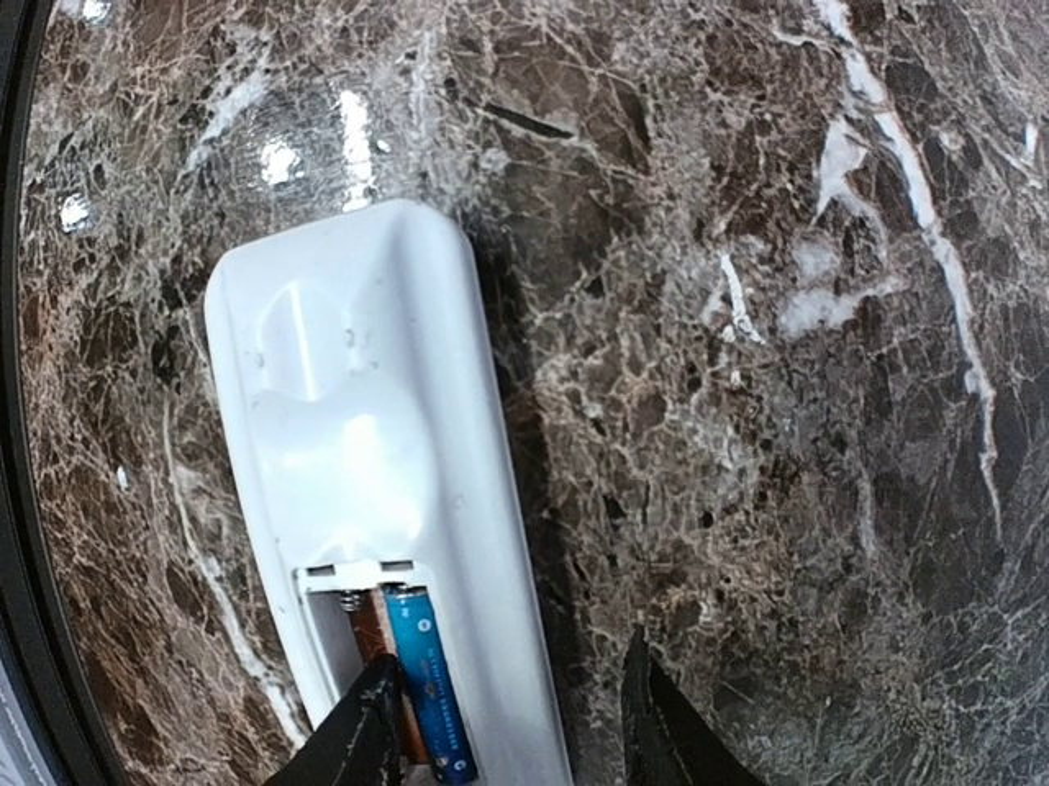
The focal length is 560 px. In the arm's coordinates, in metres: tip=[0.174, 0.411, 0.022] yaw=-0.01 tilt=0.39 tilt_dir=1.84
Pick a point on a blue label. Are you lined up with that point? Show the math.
Blue label: at (430, 696)
Where the gripper would land: (511, 678)
Offset right in the image: about -0.013 m
Offset up in the image: about 0.000 m
Image right, in the arm's axes = (cos(yaw), sin(yaw)) = (cos(-0.01), sin(-0.01)) = (1.000, -0.010)
Image up, in the arm's axes = (-sin(yaw), cos(yaw)) = (0.010, 1.000)
Move = offset right * image right + offset up * image up = -0.013 * (1.000, -0.010) + 0.000 * (0.010, 1.000) = (-0.013, 0.000) m
Target = tip + move = (0.174, 0.411) + (-0.013, 0.000) = (0.161, 0.411) m
Distance to move = sqrt((-0.013)^2 + 0.000^2) = 0.013 m
Lined up (within 0.02 m)? 0.013 < 0.02, so yes
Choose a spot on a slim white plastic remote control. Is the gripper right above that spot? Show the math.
Slim white plastic remote control: at (369, 459)
Where the gripper would land: (511, 678)
Offset right in the image: about -0.019 m
Offset up in the image: about 0.043 m
Image right, in the arm's axes = (cos(yaw), sin(yaw)) = (cos(-0.01), sin(-0.01)) = (1.000, -0.010)
Image up, in the arm's axes = (-sin(yaw), cos(yaw)) = (0.010, 1.000)
Move = offset right * image right + offset up * image up = -0.019 * (1.000, -0.010) + 0.043 * (0.010, 1.000) = (-0.019, 0.043) m
Target = tip + move = (0.174, 0.411) + (-0.019, 0.043) = (0.155, 0.454) m
Distance to move = sqrt((-0.019)^2 + 0.043^2) = 0.047 m
Lined up (within 0.02 m)? 0.047 >= 0.02, so no
